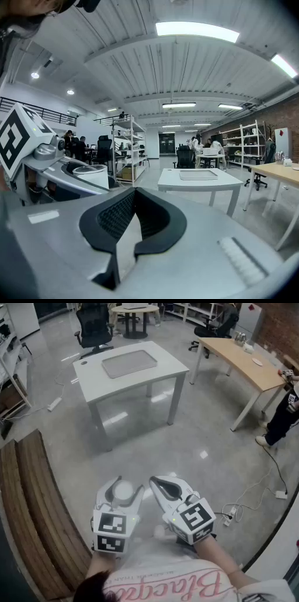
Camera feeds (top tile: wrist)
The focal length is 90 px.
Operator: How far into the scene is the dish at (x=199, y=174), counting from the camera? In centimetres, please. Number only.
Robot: 82.4
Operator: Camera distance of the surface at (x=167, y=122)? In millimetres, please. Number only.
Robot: 5131
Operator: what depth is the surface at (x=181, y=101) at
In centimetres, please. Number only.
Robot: 300.1
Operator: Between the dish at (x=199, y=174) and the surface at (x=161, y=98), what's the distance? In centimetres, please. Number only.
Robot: 236.8
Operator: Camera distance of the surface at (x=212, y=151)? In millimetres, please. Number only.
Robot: 2413
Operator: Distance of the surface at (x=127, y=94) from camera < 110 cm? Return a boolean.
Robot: false
